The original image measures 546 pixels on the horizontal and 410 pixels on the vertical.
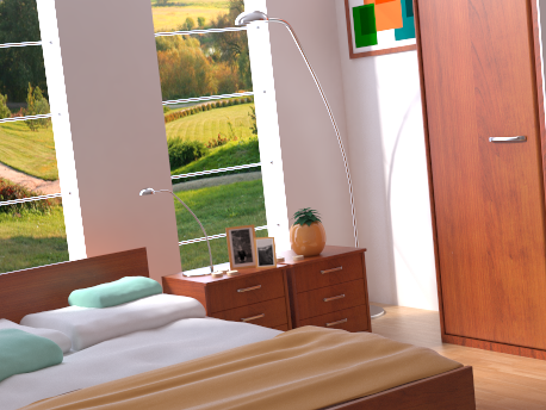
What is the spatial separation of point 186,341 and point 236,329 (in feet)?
0.67

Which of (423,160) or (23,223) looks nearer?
(423,160)

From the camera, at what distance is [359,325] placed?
502 cm

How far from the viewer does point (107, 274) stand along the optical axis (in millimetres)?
4720

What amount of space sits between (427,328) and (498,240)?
81cm

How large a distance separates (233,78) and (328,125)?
1769 mm

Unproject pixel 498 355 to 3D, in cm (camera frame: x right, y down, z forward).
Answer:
(94, 63, 450)

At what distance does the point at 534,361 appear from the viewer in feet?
14.3

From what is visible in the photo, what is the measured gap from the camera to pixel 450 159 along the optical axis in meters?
4.63

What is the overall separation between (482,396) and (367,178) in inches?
79.8

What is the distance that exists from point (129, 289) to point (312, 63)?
1893mm

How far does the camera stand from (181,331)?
13.5 feet

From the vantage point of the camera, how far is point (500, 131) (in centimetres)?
439

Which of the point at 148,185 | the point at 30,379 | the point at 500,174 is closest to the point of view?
the point at 30,379

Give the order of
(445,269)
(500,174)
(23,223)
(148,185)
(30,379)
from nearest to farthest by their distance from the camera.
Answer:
(30,379), (500,174), (445,269), (148,185), (23,223)

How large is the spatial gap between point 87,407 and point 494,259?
2084mm

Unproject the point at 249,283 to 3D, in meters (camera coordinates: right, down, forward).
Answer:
(-0.10, 0.34, 4.64)

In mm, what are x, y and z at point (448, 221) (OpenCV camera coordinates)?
(762, 72, 4688)

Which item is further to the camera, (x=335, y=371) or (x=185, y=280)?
(x=185, y=280)

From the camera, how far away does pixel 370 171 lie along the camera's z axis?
18.9 ft

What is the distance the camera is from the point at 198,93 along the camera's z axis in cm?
732

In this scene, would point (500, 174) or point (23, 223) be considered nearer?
point (500, 174)

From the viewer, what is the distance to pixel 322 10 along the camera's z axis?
18.8 feet
